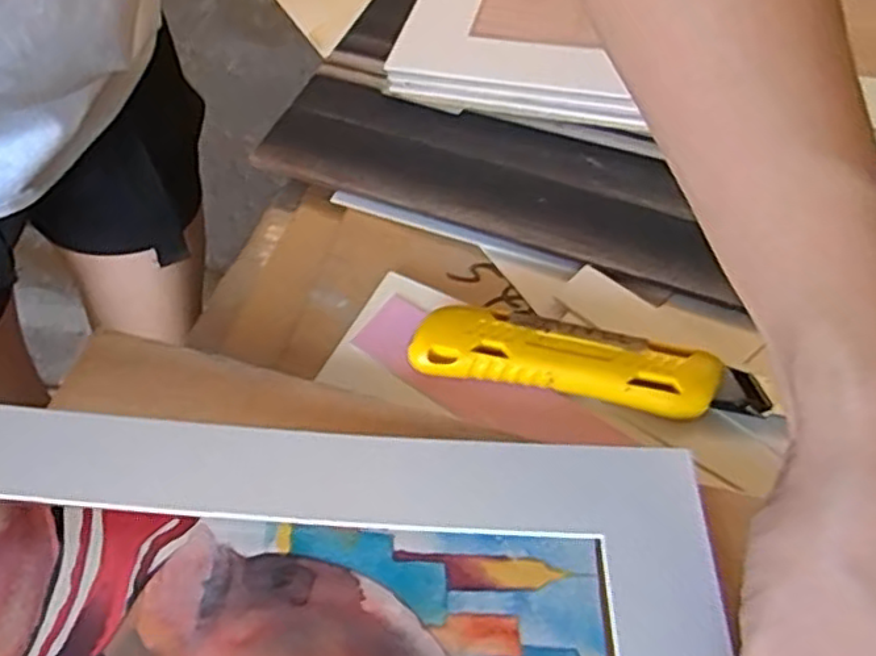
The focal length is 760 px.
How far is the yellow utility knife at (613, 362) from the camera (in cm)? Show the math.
Opposite edges: (412, 334), (771, 401)
True size parallel to the image plane: about 15.6 cm
Apparent size = sqrt((771 - 412)^2 + (401 - 334)^2) = 365 px
Distance from the camera = focal length * true size / apparent size = 760 * 15.6 / 365 = 32.5 cm
